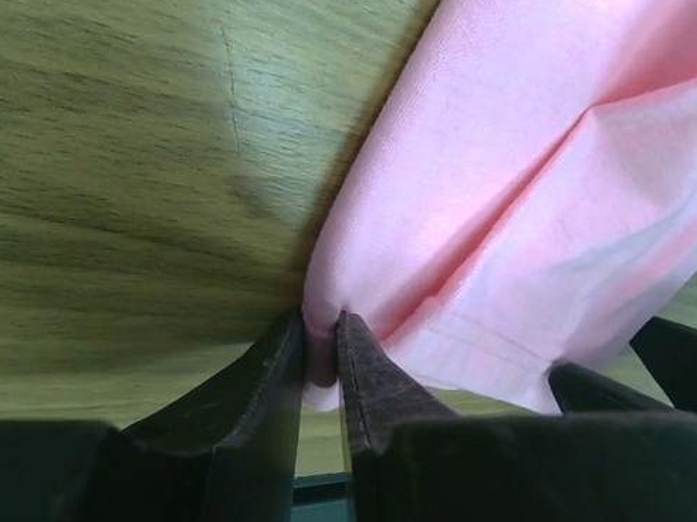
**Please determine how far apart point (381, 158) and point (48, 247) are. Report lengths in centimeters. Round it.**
7 centimeters

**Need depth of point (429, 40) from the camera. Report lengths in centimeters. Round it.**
11 centimeters

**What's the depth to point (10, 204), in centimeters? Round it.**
10 centimeters

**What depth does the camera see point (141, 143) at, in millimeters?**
100 millimeters

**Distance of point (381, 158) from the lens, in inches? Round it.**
5 inches

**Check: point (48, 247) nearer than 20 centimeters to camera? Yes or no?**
yes

